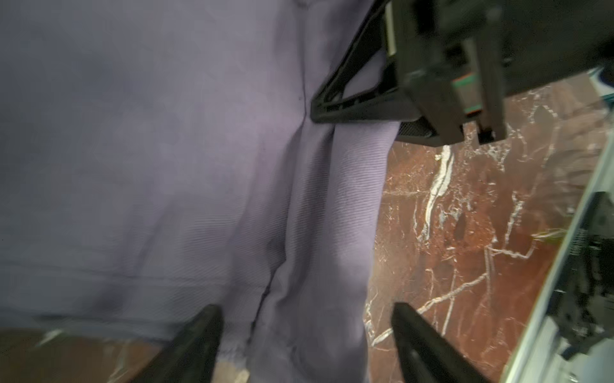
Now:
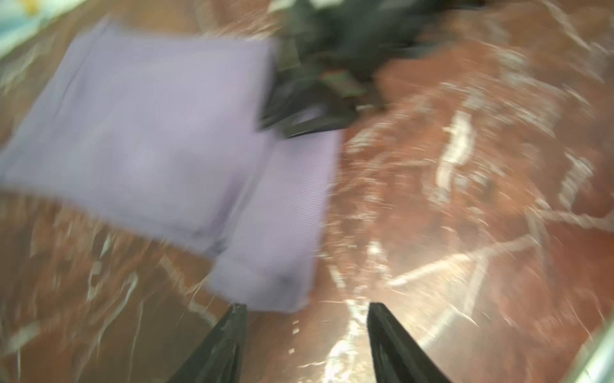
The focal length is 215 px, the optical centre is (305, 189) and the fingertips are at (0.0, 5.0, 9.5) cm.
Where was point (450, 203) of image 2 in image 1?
[433, 242]
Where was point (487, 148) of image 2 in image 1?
[464, 183]
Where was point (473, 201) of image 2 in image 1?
[450, 240]
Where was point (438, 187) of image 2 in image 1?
[426, 224]
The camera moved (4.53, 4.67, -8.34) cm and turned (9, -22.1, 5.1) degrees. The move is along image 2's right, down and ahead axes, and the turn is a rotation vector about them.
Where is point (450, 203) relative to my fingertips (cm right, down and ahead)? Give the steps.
In image 1: (433, 242)
Lens distortion: small
Corrected for the turn = (433, 242) rotated by (-9, 22.1, -5.1) degrees = (615, 291)
Parallax in x = 615 - 450 = 165 px
Pixels from centre = 615 - 305 = 310 px
Depth = (focal length * move right - pixels from centre * move ahead) / parallax = (215 * 4.53 - 310 * (-8.34)) / 165 = (973.95 - (-2585.4)) / 165 = 3559.35 / 165 = 21.6 cm
Right of the camera = (x - centre x) * depth / focal length = (450 - 305) * 21.6 / 215 = 14.6 cm
Down from the camera = (y - centre y) * depth / focal length = (203 - 189) * 21.6 / 215 = 1.4 cm
From the fingertips = (right, down, depth) - fingertips = (14.6, 1.4, 21.6) - (0.0, 5.0, 9.5) = (14.6, -3.6, 12.1) cm
Between the fingers? no
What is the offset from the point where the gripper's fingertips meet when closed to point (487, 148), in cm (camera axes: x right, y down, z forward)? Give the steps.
In image 1: (464, 183)
Lens distortion: small
Corrected for the turn = (464, 183) rotated by (-9, 22.1, -5.1) degrees = (658, 196)
Parallax in x = 658 - 487 = 171 px
Pixels from centre = 658 - 305 = 353 px
Depth = (focal length * move right - pixels from centre * move ahead) / parallax = (215 * 4.53 - 353 * (-8.34)) / 171 = (973.95 - (-2944.02)) / 171 = 3917.97 / 171 = 22.9 cm
Right of the camera ~ 19.4 cm
Down from the camera ~ -4.1 cm
From the fingertips = (right, down, depth) - fingertips = (19.4, -4.1, 22.9) - (0.0, 5.0, 9.5) = (19.4, -9.1, 13.4) cm
Between the fingers? no
